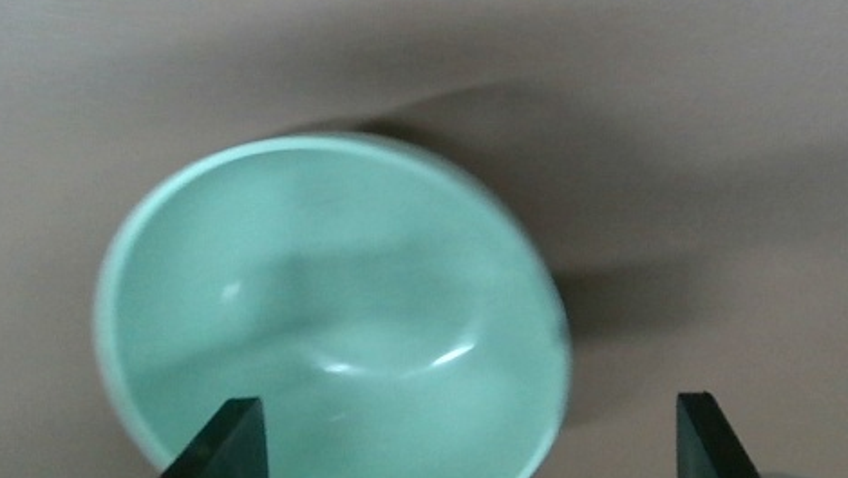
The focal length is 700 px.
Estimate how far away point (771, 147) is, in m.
0.23
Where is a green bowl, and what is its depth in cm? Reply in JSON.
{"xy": [337, 277], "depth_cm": 24.6}
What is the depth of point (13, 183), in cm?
24.5
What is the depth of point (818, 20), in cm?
21.2
